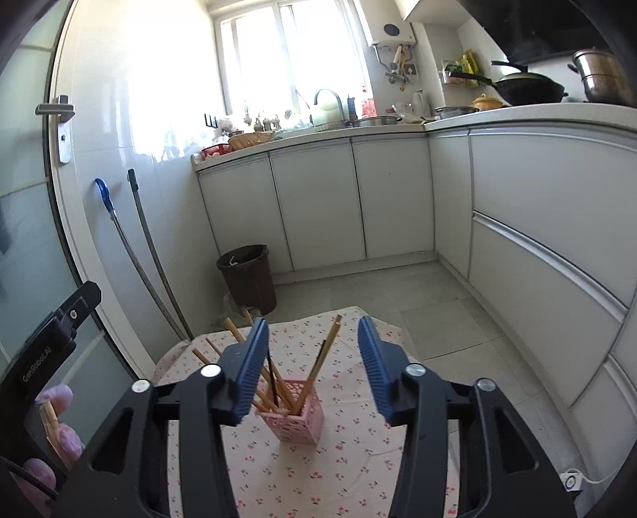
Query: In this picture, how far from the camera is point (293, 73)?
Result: 1.432 m.
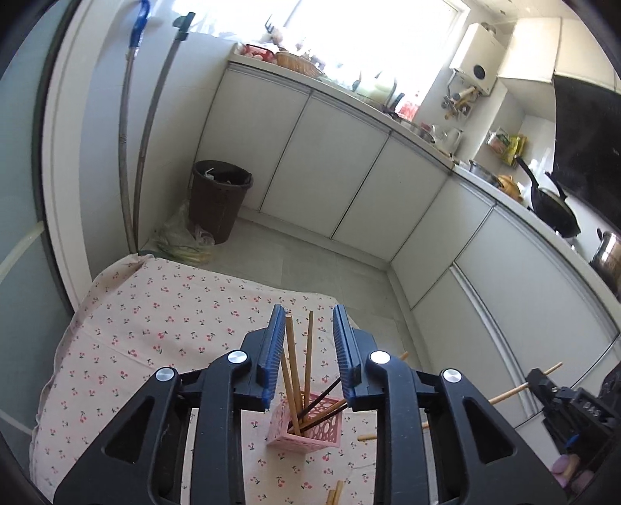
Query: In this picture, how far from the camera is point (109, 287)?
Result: 0.346 m.
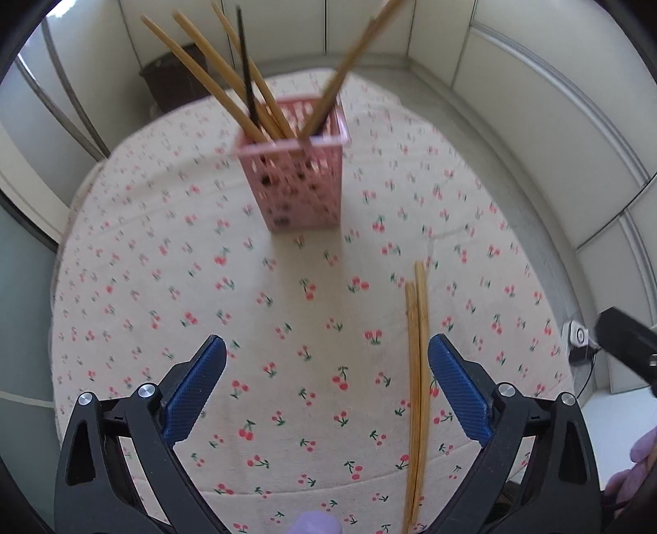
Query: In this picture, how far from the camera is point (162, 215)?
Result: 0.246 m.
